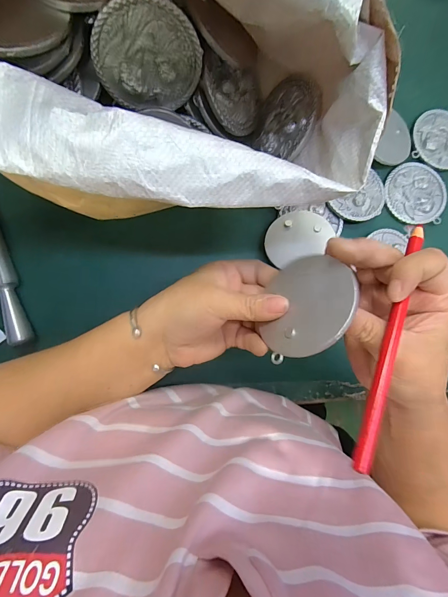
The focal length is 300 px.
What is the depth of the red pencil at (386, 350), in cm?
18.8
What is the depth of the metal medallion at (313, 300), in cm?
20.8
